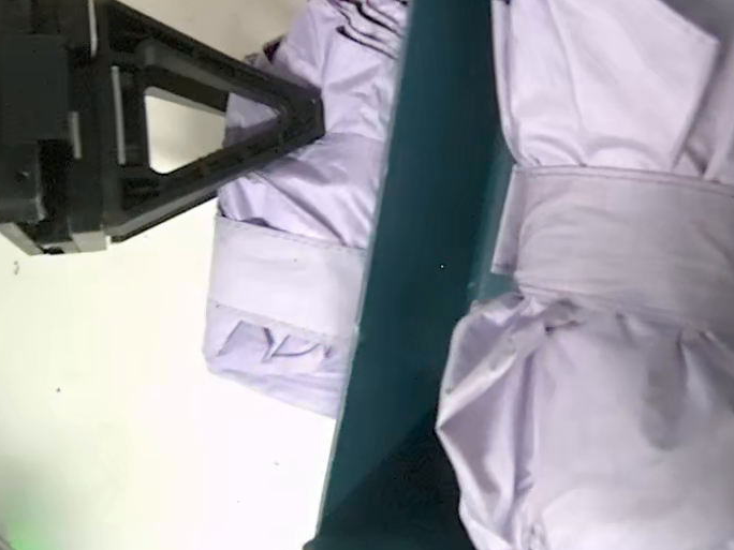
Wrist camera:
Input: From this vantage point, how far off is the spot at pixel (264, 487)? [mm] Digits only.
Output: 295
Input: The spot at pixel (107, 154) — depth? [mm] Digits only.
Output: 208
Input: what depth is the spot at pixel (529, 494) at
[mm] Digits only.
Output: 160
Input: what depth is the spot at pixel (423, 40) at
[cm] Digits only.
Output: 18.3
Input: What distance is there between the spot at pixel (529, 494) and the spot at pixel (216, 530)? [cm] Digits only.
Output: 18.8
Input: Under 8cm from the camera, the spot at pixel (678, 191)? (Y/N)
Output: N
